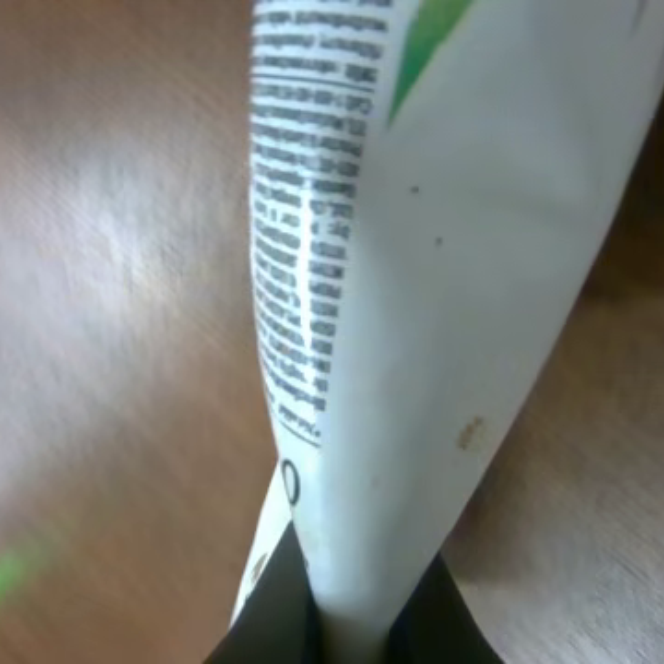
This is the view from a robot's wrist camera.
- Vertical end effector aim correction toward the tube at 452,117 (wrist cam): up
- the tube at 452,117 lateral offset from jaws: right: 0.9cm
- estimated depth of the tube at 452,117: 5.5cm
